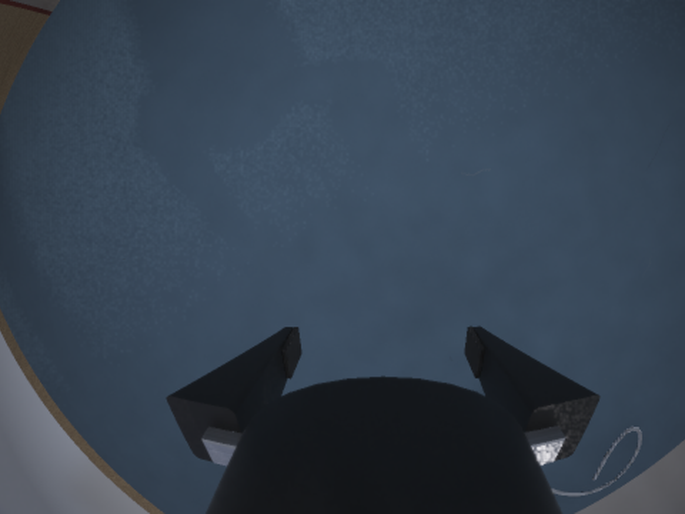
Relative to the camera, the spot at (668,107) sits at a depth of 3.4 inches.
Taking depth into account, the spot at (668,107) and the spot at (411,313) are 7.8 inches apart.
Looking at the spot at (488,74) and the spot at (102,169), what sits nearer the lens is the spot at (488,74).
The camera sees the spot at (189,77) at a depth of 5.0 inches.
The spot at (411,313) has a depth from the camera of 5.7 inches.
